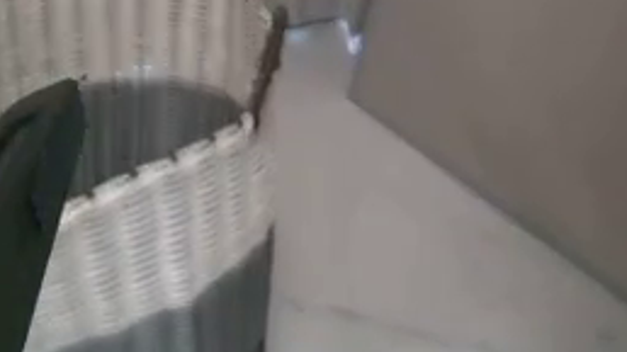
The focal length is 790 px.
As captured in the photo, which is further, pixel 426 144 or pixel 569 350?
pixel 426 144

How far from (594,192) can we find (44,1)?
2.716ft

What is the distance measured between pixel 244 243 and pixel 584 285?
0.697 meters

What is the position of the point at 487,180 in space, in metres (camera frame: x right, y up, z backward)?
(0.299, -0.006, -1.357)

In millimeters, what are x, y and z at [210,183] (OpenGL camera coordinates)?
(-80, -5, -616)

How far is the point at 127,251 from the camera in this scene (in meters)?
0.592

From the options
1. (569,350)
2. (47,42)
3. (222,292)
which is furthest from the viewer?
(569,350)

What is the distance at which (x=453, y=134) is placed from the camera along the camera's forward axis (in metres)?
1.404

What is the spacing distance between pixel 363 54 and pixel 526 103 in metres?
0.410

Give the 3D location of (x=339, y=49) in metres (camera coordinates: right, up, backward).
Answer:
(0.059, 0.293, -1.799)

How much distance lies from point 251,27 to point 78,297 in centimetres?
41.3

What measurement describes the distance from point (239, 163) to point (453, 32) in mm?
824

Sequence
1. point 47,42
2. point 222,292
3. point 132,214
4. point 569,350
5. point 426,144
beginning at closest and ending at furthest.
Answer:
point 132,214 → point 222,292 → point 47,42 → point 569,350 → point 426,144

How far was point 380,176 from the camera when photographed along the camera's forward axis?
1.391 metres

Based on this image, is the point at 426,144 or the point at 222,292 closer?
the point at 222,292

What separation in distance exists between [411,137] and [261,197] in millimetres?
833

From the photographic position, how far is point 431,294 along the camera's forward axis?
1.152 meters

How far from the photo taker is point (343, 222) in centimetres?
127.5

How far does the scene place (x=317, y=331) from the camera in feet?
3.512

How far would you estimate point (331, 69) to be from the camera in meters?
1.715

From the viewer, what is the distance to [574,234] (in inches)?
48.63

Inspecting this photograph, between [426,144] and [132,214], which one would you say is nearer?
[132,214]

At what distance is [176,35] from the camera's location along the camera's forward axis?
96.7cm
